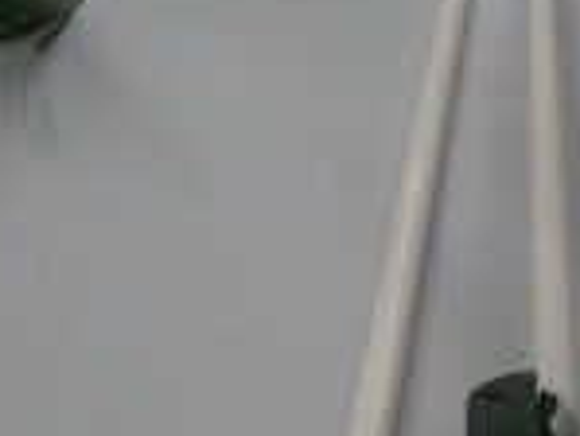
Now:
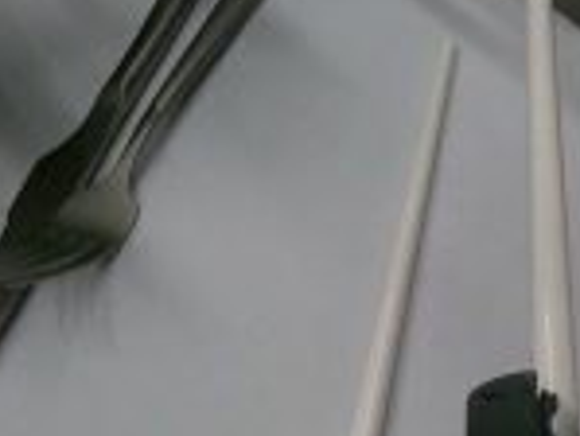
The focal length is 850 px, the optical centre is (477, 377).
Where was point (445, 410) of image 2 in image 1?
[505, 252]
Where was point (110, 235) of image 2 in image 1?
[49, 8]
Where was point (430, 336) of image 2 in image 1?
[482, 156]
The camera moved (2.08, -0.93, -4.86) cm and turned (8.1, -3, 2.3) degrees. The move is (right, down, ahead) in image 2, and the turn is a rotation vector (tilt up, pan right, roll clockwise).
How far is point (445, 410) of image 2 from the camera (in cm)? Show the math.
In image 1: (505, 252)
Lens distortion: small
Without the rotation = (505, 252) rotated by (-8.1, 3, -2.3) degrees = (547, 371)
Disparity in x = 547 - 445 = 102 px
Pixels from centre = 547 - 477 = 70 px
Depth = (focal length · move right - pixels from centre · move ahead) / disparity = (850 · 2.08 - 70 · (-4.86)) / 102 = (1768 - (-340.2)) / 102 = 2108.2 / 102 = 20.7 cm
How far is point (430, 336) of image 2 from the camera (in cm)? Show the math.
In image 1: (482, 156)
Lens distortion: small
Without the rotation = (482, 156) rotated by (-8.1, 3, -2.3) degrees = (520, 279)
Disparity in x = 520 - 430 = 90 px
Pixels from centre = 520 - 477 = 43 px
Depth = (focal length · move right - pixels from centre · move ahead) / disparity = (850 · 2.08 - 43 · (-4.86)) / 90 = (1768 - (-208.98)) / 90 = 1976.98 / 90 = 22.0 cm
